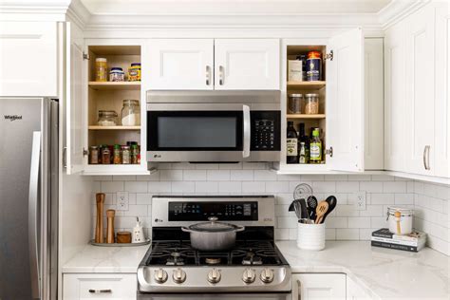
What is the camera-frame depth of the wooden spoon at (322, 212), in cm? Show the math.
Edges: (325, 201), (315, 223)
Actual size parallel to the image plane ≈ 14.4 cm
Size in the image = √((325 − 315)² + (223 − 201)²) = 24 px
Focal length ≈ 440 px
Distance = focal length × actual size ÷ size in the image = 440 × 14.4 ÷ 24 = 264.0 cm
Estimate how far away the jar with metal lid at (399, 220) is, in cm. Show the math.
Edges: (399, 207), (399, 234)
Actual size parallel to the image plane ≈ 16.4 cm
Size in the image = 234 − 207 = 27 px
Distance = focal length × actual size ÷ size in the image = 440 × 16.4 ÷ 27 = 267.3 cm
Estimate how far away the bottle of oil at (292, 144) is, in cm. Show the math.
Edges: (292, 121), (292, 163)
Actual size parallel to the image plane ≈ 25.2 cm
Size in the image = 163 − 121 = 42 px
Distance = focal length × actual size ÷ size in the image = 440 × 25.2 ÷ 42 = 264.0 cm
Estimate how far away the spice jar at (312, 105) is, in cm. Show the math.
Edges: (311, 93), (311, 114)
Actual size parallel to the image plane ≈ 12.9 cm
Size in the image = 114 − 93 = 21 px
Distance = focal length × actual size ÷ size in the image = 440 × 12.9 ÷ 21 = 270.3 cm
